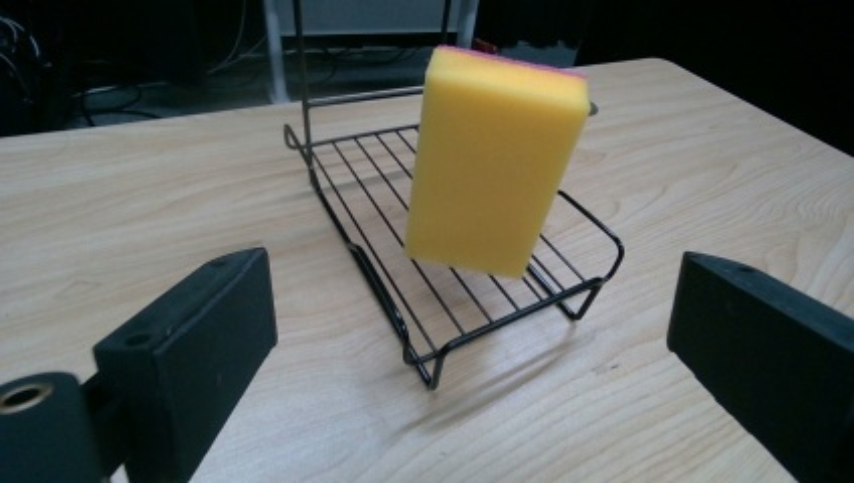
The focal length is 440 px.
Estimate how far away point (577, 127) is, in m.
0.182
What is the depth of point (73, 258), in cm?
26.4
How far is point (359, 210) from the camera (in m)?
0.328
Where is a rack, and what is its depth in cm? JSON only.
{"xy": [450, 306], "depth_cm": 27.4}
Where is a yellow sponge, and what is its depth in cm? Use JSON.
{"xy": [506, 107], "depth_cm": 18.0}
